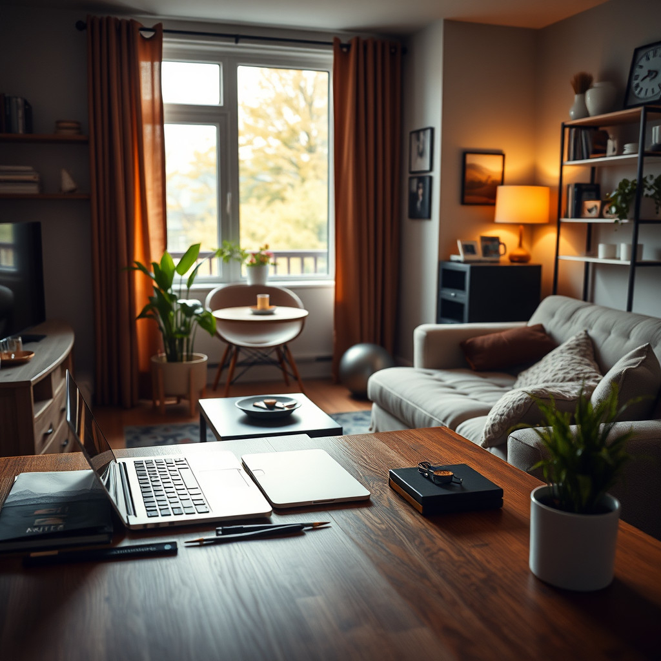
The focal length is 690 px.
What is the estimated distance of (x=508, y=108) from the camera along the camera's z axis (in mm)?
4777

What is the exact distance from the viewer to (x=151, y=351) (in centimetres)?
477

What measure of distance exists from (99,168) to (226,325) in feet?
4.26

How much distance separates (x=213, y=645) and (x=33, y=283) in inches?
136

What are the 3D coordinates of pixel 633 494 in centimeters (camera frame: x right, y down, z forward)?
(92, 49, 209)

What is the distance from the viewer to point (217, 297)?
4809 millimetres

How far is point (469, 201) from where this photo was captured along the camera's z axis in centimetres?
472

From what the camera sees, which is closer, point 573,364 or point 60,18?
point 573,364

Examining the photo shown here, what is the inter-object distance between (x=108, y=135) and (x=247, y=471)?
3644 mm

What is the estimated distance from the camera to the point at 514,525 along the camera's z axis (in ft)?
3.80

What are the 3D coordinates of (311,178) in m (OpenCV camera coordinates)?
(-0.14, -1.15, 5.22)

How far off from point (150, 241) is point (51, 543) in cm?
379

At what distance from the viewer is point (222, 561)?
1.03 meters

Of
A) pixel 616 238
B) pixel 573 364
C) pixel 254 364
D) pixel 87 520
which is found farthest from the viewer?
pixel 254 364

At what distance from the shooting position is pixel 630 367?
2.29m

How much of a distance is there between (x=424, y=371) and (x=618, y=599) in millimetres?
2647

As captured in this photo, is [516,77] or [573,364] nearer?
[573,364]

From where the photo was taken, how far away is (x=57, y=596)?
0.92 m

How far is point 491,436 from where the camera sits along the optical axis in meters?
2.42

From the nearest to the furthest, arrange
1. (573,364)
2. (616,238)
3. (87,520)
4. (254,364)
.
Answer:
(87,520)
(573,364)
(616,238)
(254,364)

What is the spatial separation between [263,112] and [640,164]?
105 inches

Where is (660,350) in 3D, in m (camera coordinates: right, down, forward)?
(1.27, 0.08, 2.65)

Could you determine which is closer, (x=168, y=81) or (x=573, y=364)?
(x=573, y=364)
